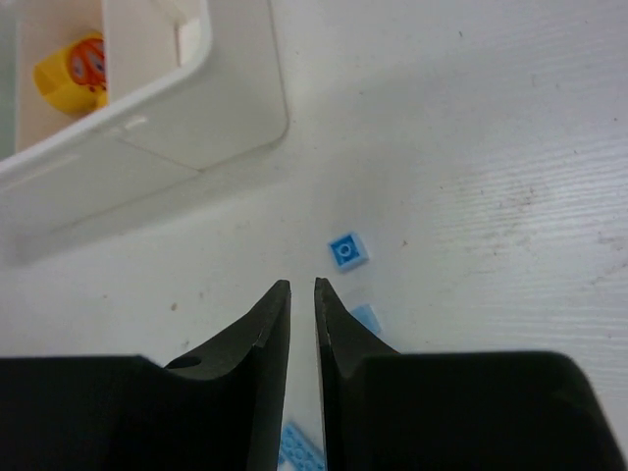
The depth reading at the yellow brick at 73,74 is 259 mm.
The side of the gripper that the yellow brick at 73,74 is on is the left.
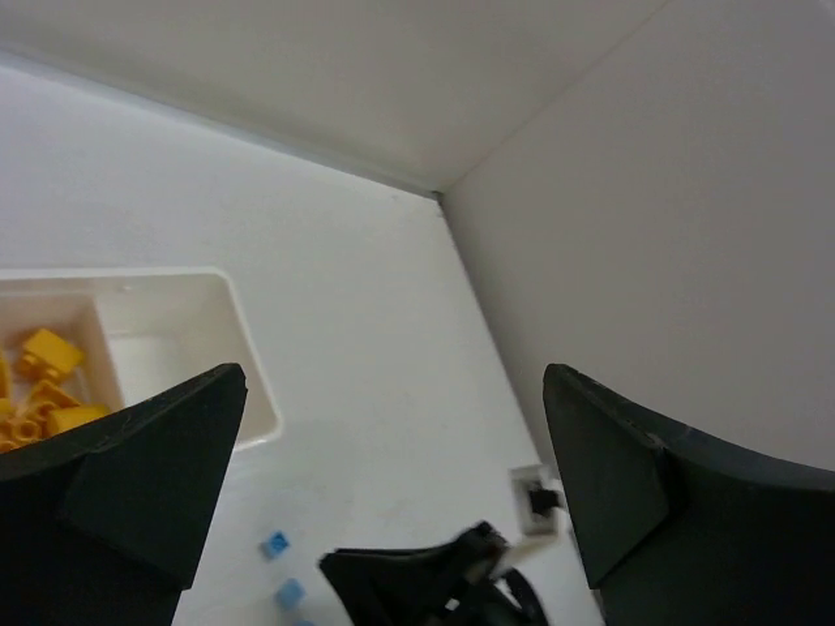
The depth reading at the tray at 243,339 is 383 mm.
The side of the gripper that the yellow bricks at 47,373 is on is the left.
